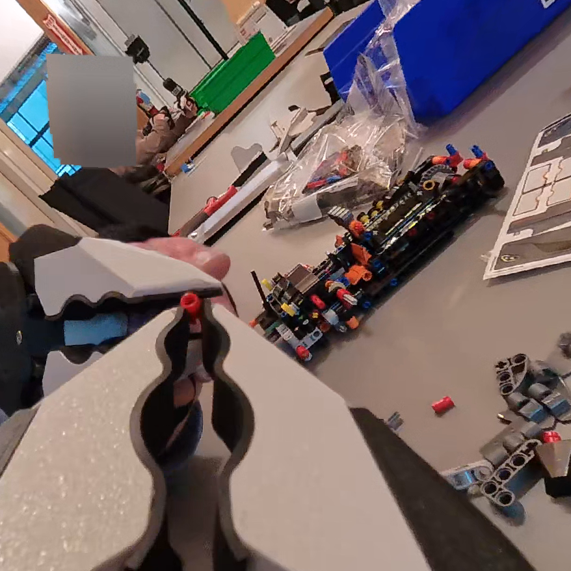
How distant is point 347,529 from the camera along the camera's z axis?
0.072 metres

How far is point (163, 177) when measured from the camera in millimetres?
1995

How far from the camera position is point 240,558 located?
65 millimetres

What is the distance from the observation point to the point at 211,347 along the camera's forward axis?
4.72 inches

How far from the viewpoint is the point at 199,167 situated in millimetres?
1648

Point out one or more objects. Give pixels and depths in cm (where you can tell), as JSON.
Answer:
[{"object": "small red pin", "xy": [190, 300]}, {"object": "blue bin", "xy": [514, 4], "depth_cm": 55.9}, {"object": "grey table", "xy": [413, 342], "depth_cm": 34.1}, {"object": "partly built model", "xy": [379, 248], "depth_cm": 40.8}]

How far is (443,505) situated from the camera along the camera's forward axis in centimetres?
7.8

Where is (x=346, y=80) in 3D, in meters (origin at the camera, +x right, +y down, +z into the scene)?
(0.062, -0.252, 0.735)

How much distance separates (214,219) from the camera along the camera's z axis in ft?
2.878

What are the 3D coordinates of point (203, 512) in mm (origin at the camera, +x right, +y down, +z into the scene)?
(-59, 157, 337)

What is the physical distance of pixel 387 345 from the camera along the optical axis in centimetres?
35.4
